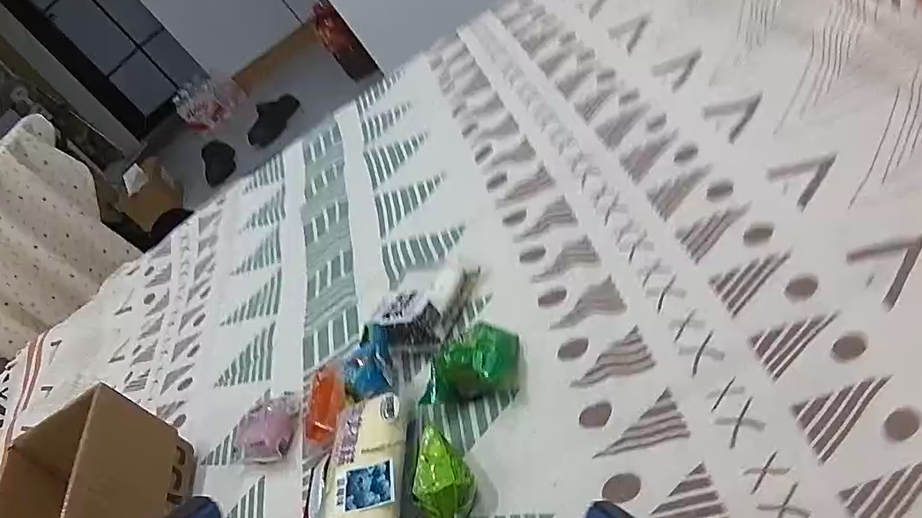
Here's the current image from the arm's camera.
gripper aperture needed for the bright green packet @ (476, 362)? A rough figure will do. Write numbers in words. Five centimetres.
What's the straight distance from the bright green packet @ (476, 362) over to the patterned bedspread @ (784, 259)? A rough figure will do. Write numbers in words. Seventeen centimetres.
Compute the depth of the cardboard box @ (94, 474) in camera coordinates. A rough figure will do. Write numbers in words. Forty centimetres.
